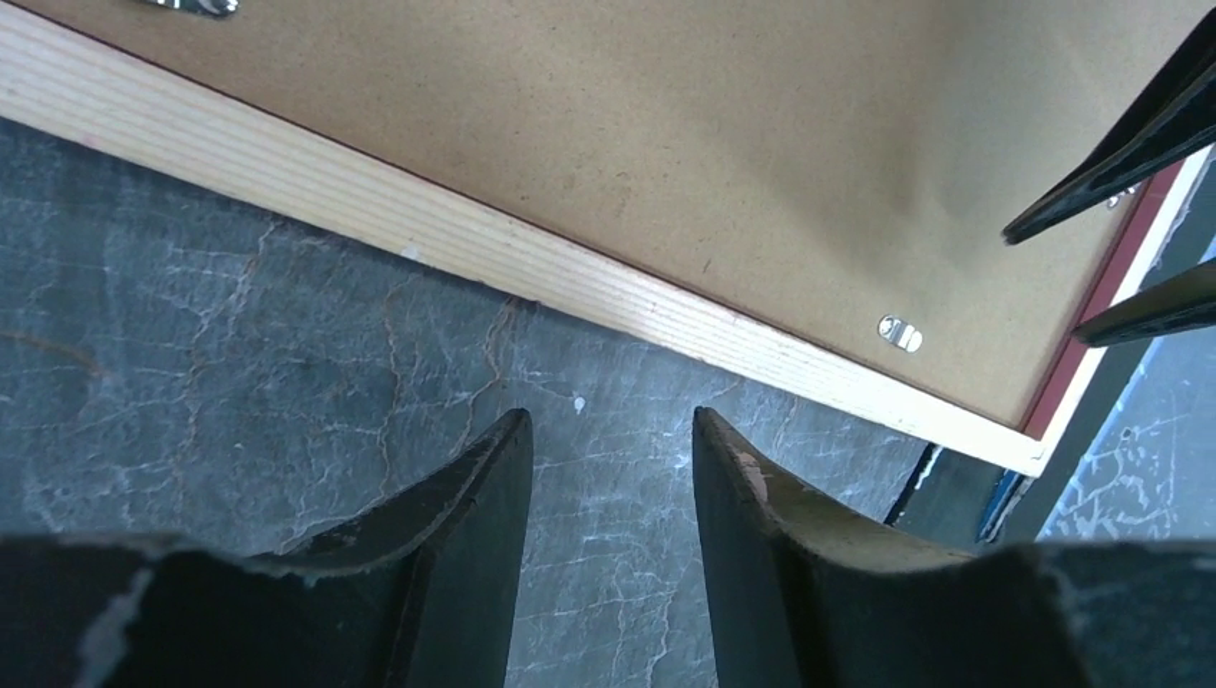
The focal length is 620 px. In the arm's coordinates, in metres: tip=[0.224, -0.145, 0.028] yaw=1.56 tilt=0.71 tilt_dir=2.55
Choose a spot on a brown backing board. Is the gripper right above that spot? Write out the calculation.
Brown backing board: pixel (796, 149)
Spot straight below the gripper: (573, 390)
Offset right in the image ≈ 0.061 m
Offset up in the image ≈ 0.063 m
Image right, in the arm's axes = (cos(yaw), sin(yaw)) = (cos(1.56), sin(1.56)) = (0.011, 1.000)
Image up, in the arm's axes = (-sin(yaw), cos(yaw)) = (-1.000, 0.011)
Move = offset right · image right + offset up · image up = 0.061 · (0.011, 1.000) + 0.063 · (-1.000, 0.011) = (-0.062, 0.062) m
Goal = tip + move = (0.224, -0.145) + (-0.062, 0.062) = (0.162, -0.083) m
Distance to move = √((-0.062)² + 0.062²) = 0.088 m
Lined up (within 0.02 m)? 0.088 ≥ 0.02, so no
